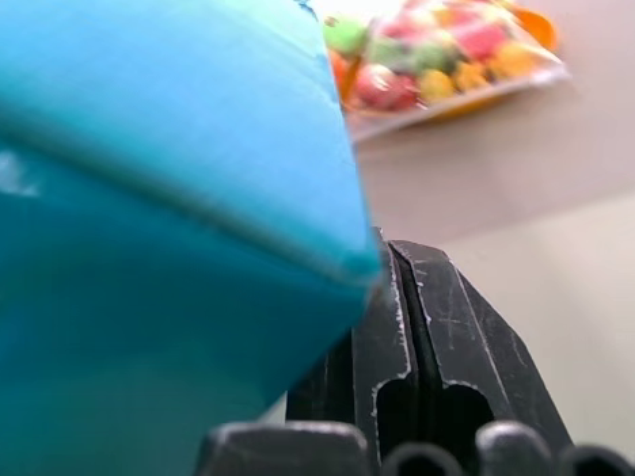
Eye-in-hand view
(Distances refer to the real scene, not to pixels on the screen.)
Measure how far the spot at pixel 478,395 and the spot at pixel 136,151 are from each other.
5.4 cm
Along the viewing direction, how far away is the spot at pixel 424,2?
43.3 cm
Depth reading at the spot at pixel 498,380?
6.2 cm
Camera distance of the spot at pixel 399,31?
39.5 cm
How much distance separates the camera from the spot at pixel 99,77?
7.7 cm
How far is the spot at pixel 136,151 from me, looking through this camera?
7.4 cm
Give me the depth of the spot at pixel 478,395.
6.1 cm
What is the depth value of the spot at pixel 196,235?
7.6 cm
